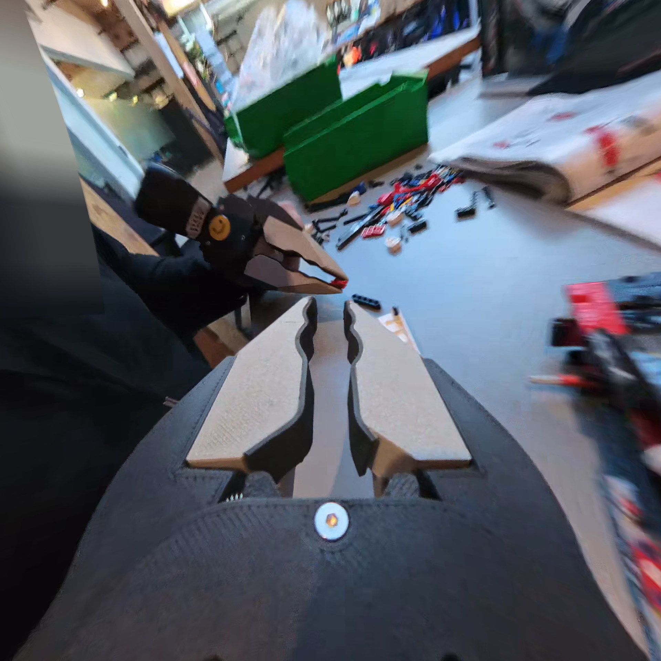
**How far from the camera would you say pixel <54, 11> is?**
159.4in.

**How far from the camera would you say pixel <31, 510> is?**
6.1in.

**How far from the camera would you say pixel <481, 215> is?**
12.9in.

